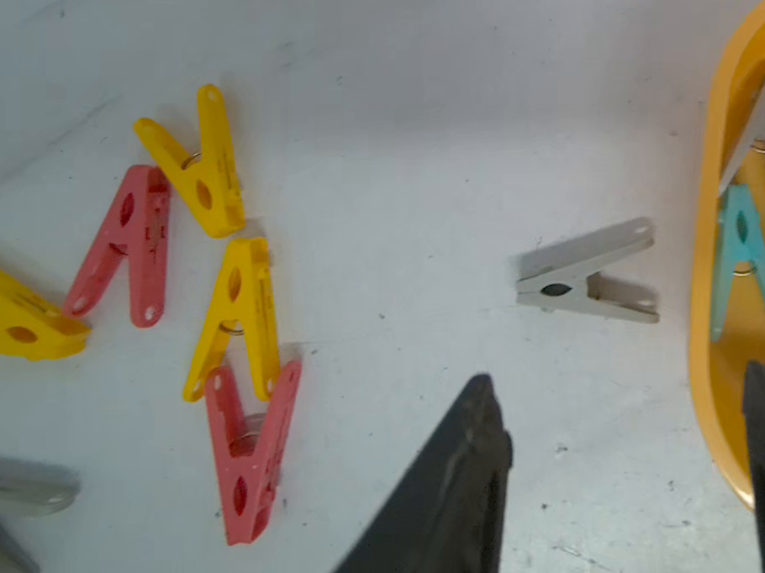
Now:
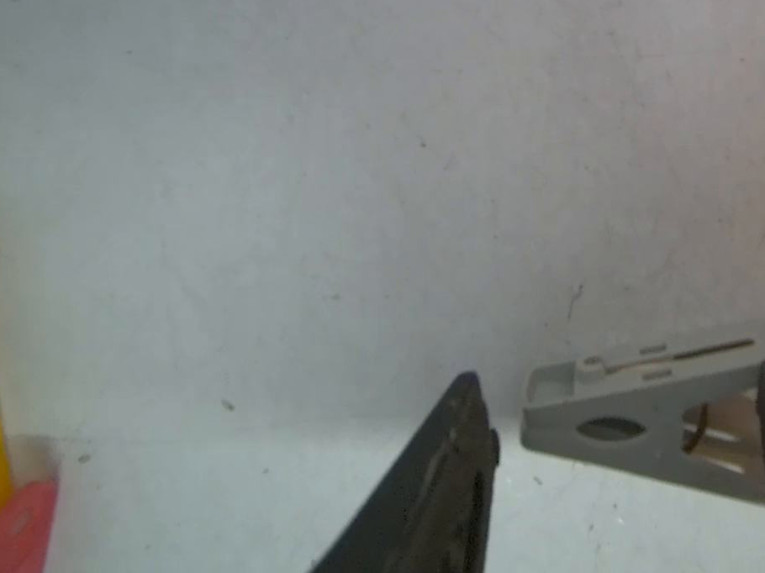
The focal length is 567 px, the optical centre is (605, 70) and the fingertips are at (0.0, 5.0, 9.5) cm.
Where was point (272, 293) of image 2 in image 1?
[401, 257]
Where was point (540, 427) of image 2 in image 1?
[524, 294]
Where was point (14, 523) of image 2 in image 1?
[288, 377]
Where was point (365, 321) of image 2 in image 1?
[443, 263]
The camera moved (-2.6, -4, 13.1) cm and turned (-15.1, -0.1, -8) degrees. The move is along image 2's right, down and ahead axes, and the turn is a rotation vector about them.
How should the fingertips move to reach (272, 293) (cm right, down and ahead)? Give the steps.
Same point in image 1: (401, 257)
Lens distortion: small
With the camera's turn undone = (401, 257) rotated by (15.1, 0.1, 8) degrees = (398, 73)
Parallax in y = 73 - 293 = -220 px
Pixels from centre = 73 - 70 = 3 px
Depth = (focal length · move down - pixels from centre · move ahead) / parallax = (567 · (-4) - 3 · 13.1) / (-220) = (-2268 - 39.3) / (-220) = -2307.3 / (-220) = 10.5 cm
Right of the camera ≈ -6.2 cm
Down from the camera ≈ 3.9 cm
Offset = (right, down, depth) - fingertips = (-6.2, 3.9, 10.5) - (0.0, 5.0, 9.5) = (-6.2, -1.1, 1.0) cm
Would closing now pinch that exact spot? no
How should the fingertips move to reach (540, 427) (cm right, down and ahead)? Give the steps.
Same point in image 1: (524, 294)
Lens distortion: small
With the camera's turn undone = (524, 294) rotated by (15.1, 0.1, 8) degrees = (512, 122)
Parallax in y = 122 - 427 = -305 px
Pixels from centre = 122 - 70 = 52 px
Depth = (focal length · move down - pixels from centre · move ahead) / parallax = (567 · (-4) - 52 · 13.1) / (-305) = (-2268 - 681.2) / (-305) = -2949.2 / (-305) = 9.7 cm
Right of the camera ≈ -1.1 cm
Down from the camera ≈ 5.7 cm
Offset = (right, down, depth) - fingertips = (-1.1, 5.7, 9.7) - (0.0, 5.0, 9.5) = (-1.1, 0.7, 0.2) cm
Would closing now pinch that exact spot? yes
